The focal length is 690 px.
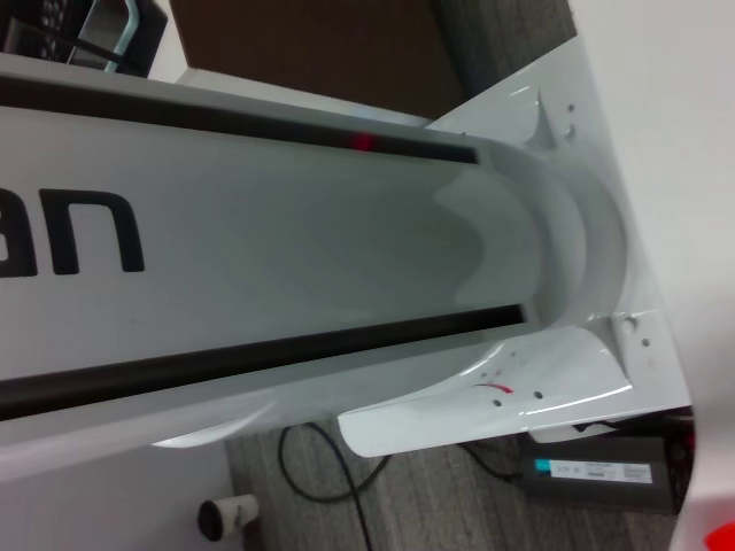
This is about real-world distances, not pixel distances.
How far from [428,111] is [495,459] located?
55.6cm

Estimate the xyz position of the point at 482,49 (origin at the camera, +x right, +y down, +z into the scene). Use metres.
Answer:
(0.169, -0.356, 1.094)

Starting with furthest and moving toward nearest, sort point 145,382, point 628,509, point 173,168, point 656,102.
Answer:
point 628,509, point 173,168, point 145,382, point 656,102

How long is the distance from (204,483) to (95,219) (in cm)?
138.9

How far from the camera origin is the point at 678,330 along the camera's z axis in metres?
0.185

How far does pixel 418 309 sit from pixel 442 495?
2.583 ft

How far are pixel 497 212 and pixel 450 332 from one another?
151 millimetres

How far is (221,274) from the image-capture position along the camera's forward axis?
385mm

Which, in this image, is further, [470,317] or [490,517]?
[490,517]

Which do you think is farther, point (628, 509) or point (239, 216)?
point (628, 509)

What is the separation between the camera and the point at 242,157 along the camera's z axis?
1.411ft

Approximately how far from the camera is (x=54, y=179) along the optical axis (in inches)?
13.31

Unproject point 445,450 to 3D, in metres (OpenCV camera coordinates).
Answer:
(0.119, 0.295, 1.186)

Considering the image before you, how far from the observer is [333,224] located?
1.526 feet

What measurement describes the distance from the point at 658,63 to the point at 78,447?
0.291m

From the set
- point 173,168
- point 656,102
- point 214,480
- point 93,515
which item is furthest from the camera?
point 214,480

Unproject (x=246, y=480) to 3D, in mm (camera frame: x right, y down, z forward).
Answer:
(-295, 467, 1605)

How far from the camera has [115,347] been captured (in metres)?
0.331

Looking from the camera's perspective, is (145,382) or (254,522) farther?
(254,522)

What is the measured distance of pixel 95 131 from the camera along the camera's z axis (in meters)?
0.365

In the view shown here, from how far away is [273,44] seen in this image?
793mm

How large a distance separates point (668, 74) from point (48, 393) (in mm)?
273

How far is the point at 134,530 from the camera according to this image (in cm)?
147.4
